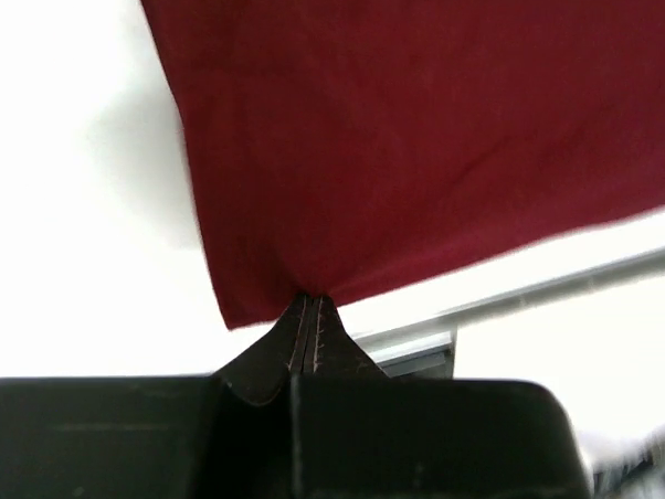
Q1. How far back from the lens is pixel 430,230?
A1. 21.9cm

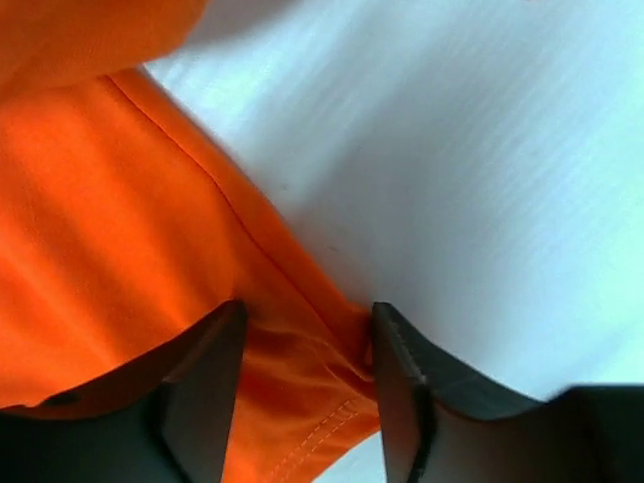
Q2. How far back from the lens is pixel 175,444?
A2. 8.2cm

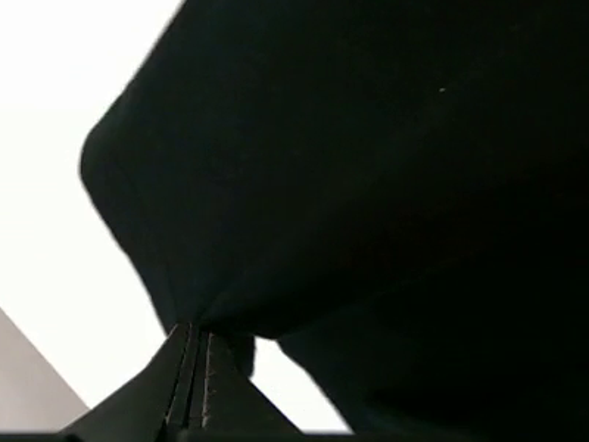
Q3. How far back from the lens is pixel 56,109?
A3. 20.6cm

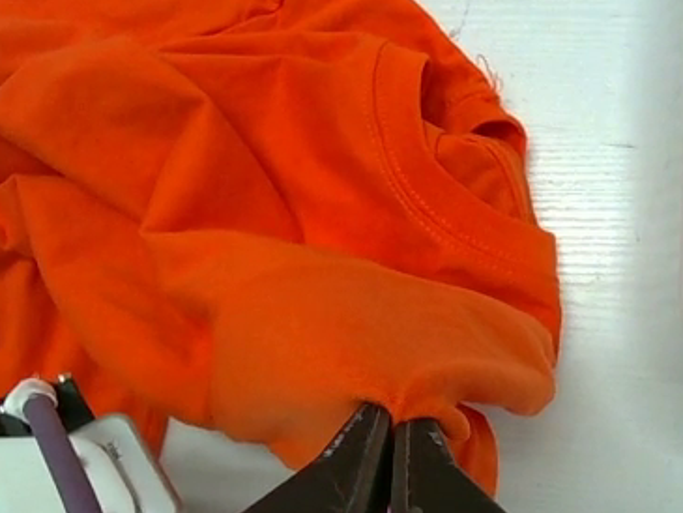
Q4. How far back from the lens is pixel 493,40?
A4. 35.6cm

